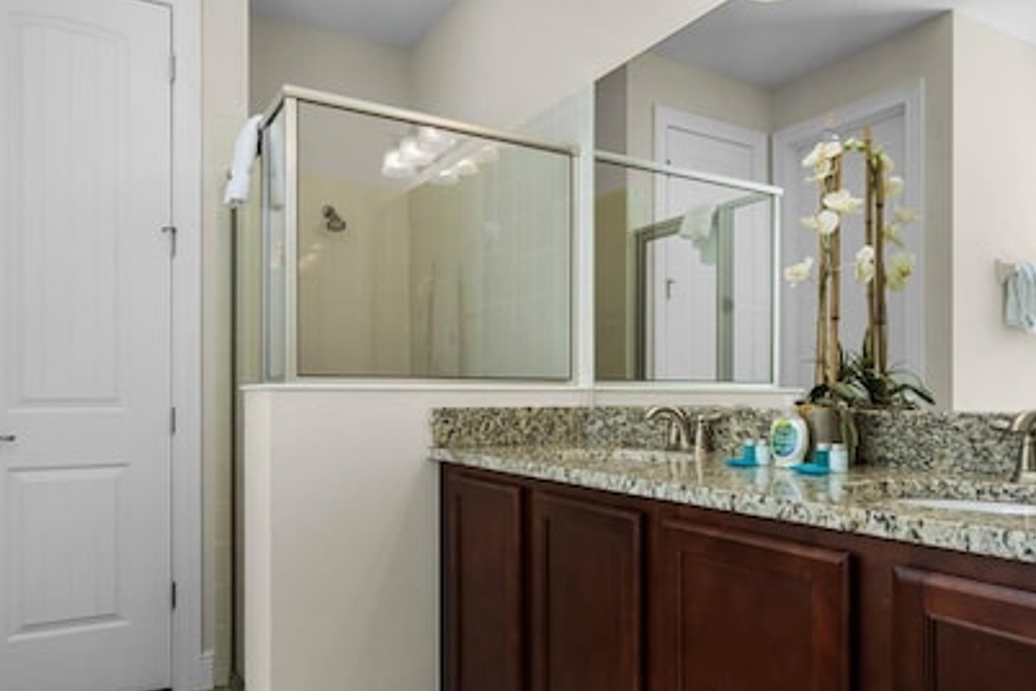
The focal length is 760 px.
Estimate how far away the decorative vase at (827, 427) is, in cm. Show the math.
Endpoints: (800, 414), (854, 414)
Physical size ≈ 11.3 cm
Size in pixels = 854 − 800 = 54 px
Distance from the camera = focal length × physical size ÷ size in pixels = 760 × 11.3 ÷ 54 = 159.0 cm
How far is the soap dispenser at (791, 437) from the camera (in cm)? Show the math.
Endpoints: (792, 406), (792, 467)
Physical size ≈ 13.1 cm
Size in pixels = 467 − 406 = 61 px
Distance from the camera = focal length × physical size ÷ size in pixels = 760 × 13.1 ÷ 61 = 163.2 cm
